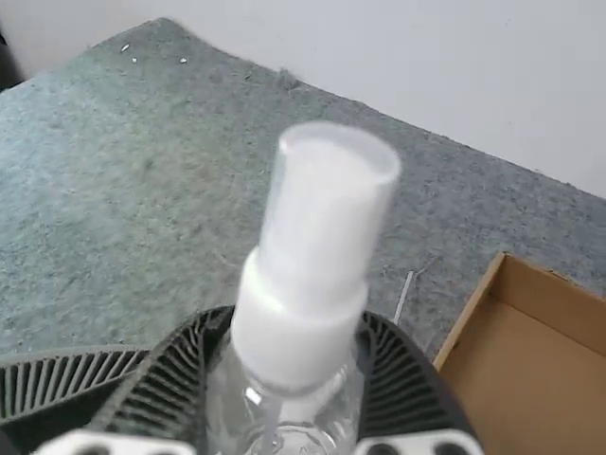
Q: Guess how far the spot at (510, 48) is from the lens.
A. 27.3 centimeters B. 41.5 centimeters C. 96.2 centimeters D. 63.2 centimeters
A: B. 41.5 centimeters
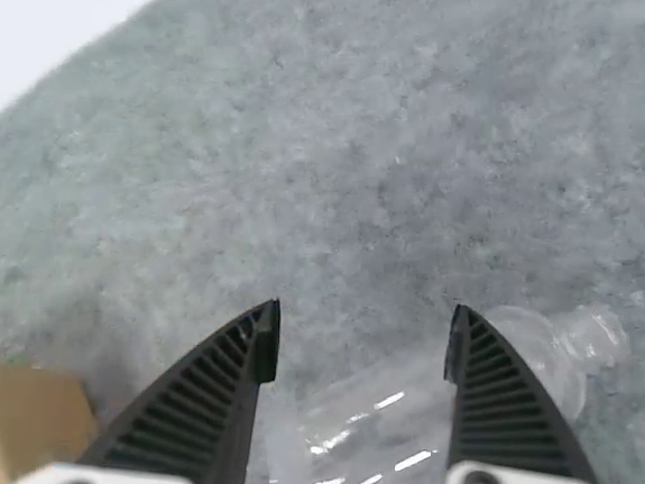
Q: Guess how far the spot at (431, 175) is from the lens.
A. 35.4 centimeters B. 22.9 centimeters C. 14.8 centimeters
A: B. 22.9 centimeters
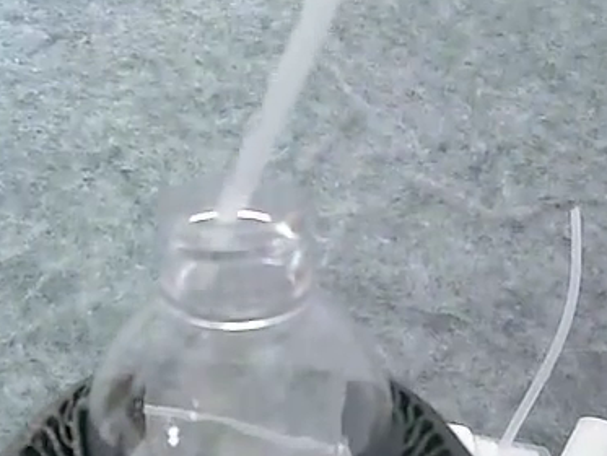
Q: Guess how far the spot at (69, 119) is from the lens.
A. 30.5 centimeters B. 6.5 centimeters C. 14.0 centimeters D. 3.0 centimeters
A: A. 30.5 centimeters
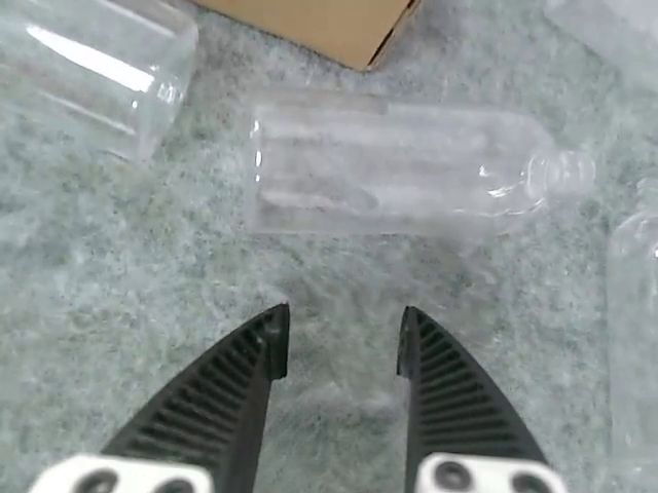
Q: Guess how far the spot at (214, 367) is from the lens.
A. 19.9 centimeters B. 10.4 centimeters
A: B. 10.4 centimeters
